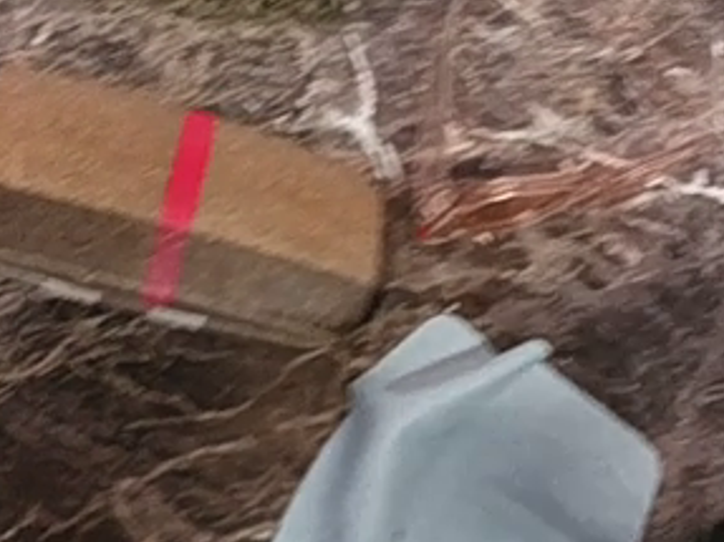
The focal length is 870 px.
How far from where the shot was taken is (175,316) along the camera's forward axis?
0.859 ft

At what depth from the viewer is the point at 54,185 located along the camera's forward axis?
23.2 cm

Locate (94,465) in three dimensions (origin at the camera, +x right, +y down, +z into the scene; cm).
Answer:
(-7.8, 5.5, 23.9)

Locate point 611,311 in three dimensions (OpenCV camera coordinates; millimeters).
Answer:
(100, 16, 339)

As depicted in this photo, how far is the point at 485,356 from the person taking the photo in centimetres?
30.3

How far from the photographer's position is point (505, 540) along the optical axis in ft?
0.908

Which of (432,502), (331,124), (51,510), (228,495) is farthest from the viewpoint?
(331,124)

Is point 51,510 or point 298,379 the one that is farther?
point 298,379

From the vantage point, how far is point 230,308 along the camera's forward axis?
0.248m

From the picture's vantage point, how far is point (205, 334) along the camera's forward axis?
26.9 centimetres

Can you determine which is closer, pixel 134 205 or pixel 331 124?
pixel 134 205

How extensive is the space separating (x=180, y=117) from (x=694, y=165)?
0.860ft

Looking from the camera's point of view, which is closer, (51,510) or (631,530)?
(51,510)

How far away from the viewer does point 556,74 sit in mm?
388

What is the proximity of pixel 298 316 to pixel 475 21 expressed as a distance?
0.192 metres

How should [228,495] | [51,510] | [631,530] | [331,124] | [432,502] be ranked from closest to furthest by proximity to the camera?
1. [51,510]
2. [228,495]
3. [432,502]
4. [631,530]
5. [331,124]

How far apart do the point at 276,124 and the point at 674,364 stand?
0.187m

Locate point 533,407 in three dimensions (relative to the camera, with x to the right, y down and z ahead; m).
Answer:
(0.061, 0.049, 0.303)

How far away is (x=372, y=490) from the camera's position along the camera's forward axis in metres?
0.251

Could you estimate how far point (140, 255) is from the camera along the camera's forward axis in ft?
0.783

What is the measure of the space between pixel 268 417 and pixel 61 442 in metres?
0.065

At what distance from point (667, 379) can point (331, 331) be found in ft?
0.508

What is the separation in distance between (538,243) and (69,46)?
0.194m
